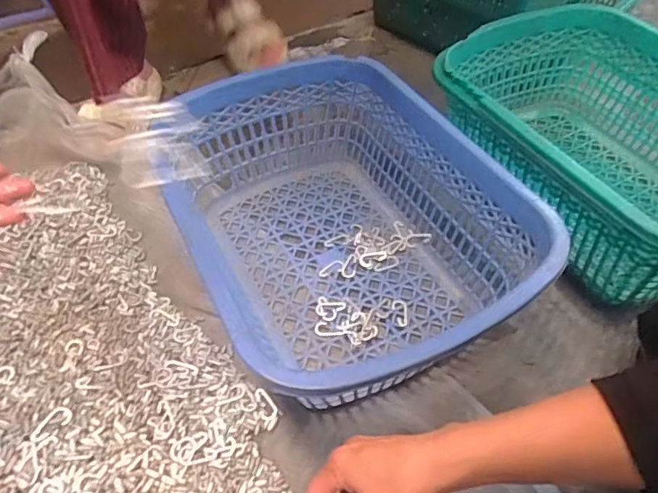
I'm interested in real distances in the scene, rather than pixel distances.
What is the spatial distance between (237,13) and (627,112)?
0.653 m

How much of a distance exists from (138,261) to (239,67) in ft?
1.360

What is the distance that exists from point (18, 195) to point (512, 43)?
688 millimetres

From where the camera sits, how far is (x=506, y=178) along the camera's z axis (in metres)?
0.523

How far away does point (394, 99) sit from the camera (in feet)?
2.108

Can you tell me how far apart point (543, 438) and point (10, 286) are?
2.012 feet

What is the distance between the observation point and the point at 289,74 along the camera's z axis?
0.678 meters

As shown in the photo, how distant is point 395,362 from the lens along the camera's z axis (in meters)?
0.390

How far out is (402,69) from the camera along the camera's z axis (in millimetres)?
1010

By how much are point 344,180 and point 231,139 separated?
0.599ft

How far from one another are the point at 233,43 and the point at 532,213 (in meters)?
0.620

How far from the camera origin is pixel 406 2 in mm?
1049

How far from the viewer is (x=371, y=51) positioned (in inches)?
39.98

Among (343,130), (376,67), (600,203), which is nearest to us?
(600,203)

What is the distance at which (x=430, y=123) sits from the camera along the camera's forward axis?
0.598 m

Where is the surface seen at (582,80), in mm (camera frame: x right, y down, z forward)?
(415, -272, 801)

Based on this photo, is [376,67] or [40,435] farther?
[376,67]

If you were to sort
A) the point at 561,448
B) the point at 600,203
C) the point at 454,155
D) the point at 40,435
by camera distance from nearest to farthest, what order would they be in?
1. the point at 561,448
2. the point at 40,435
3. the point at 600,203
4. the point at 454,155

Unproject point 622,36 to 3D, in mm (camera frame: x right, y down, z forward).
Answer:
(437, -313, 729)

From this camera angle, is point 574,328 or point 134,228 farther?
point 134,228

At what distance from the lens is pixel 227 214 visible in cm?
71.0

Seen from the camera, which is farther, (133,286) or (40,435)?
(133,286)

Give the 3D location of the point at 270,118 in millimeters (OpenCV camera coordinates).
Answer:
(-84, -184, 704)
